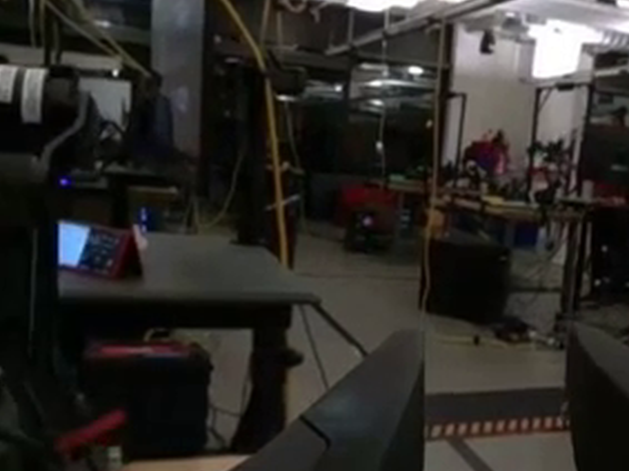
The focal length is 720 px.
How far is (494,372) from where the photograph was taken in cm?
378.1

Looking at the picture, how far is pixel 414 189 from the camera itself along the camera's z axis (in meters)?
5.598

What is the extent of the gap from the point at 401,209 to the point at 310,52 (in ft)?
4.720

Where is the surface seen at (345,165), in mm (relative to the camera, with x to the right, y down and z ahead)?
(269, -559, 5806)

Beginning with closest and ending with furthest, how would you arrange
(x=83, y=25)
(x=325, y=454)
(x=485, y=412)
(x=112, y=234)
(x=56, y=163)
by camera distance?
(x=325, y=454) < (x=56, y=163) < (x=112, y=234) < (x=485, y=412) < (x=83, y=25)

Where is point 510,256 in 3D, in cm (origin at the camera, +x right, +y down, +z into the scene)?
(129.9, 14.0, 464.6)

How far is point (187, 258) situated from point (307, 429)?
1.300 metres

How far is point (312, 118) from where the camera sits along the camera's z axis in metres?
5.819

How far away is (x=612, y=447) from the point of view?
81mm

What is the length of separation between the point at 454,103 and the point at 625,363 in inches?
220.36

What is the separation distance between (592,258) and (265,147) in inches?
144.75

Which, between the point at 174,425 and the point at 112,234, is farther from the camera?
the point at 174,425

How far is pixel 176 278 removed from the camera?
1.184 m

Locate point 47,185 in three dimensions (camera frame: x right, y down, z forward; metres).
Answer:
(-0.176, -0.034, 0.516)

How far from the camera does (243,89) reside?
4.611ft

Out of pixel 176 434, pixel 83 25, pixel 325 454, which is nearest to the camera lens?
pixel 325 454

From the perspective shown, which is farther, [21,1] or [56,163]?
[21,1]

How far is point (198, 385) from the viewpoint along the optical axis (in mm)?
2548

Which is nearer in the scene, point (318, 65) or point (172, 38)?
point (172, 38)

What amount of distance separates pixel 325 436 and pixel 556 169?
17.179 feet

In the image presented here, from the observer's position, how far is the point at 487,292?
4646 millimetres

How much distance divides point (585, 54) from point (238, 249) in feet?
14.964

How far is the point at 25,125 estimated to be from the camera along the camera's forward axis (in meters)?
0.556
